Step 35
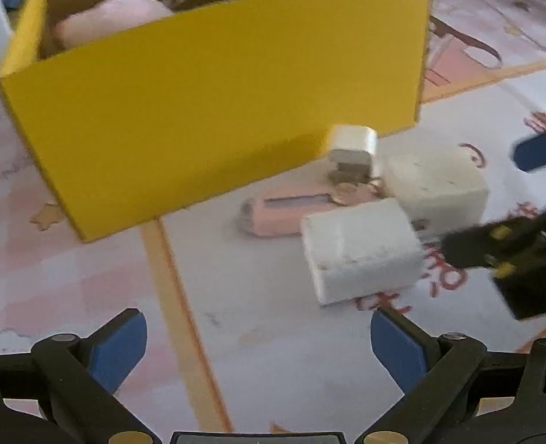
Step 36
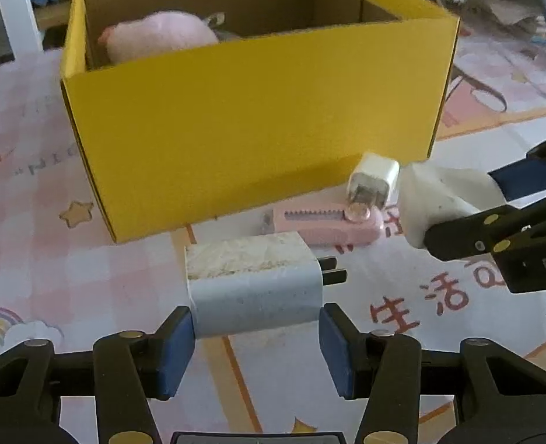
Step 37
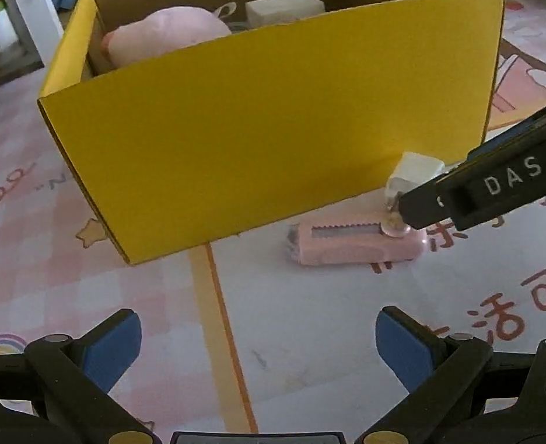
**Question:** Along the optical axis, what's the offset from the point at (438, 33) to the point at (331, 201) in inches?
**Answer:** ~2.5 in

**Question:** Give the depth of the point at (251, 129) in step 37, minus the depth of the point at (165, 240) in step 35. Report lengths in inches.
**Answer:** -1.6 in

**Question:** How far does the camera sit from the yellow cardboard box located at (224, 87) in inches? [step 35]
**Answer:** ~8.3 in

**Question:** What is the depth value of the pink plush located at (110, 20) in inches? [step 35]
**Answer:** ~9.3 in

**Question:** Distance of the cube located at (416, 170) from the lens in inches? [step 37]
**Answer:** ~9.0 in

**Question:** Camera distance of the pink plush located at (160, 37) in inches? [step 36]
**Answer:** ~10.2 in

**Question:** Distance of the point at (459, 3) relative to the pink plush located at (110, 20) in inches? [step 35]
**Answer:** ~16.4 in

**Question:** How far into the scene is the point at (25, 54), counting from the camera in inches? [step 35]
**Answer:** ~8.0 in

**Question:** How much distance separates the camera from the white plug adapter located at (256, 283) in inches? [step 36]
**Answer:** ~5.8 in

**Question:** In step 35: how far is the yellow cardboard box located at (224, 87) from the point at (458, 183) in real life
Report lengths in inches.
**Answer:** ~5.2 in

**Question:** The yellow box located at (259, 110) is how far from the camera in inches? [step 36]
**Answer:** ~9.2 in

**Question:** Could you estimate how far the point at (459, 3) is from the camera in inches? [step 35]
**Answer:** ~17.7 in

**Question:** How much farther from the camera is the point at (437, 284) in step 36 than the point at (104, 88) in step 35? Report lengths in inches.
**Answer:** 2.3 in

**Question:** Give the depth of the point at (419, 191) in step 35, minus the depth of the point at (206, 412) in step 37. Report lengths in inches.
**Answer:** 1.2 in

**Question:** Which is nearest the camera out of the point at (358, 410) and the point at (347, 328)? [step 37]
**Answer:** the point at (358, 410)

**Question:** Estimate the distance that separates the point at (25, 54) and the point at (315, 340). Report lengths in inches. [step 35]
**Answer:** ~8.6 in

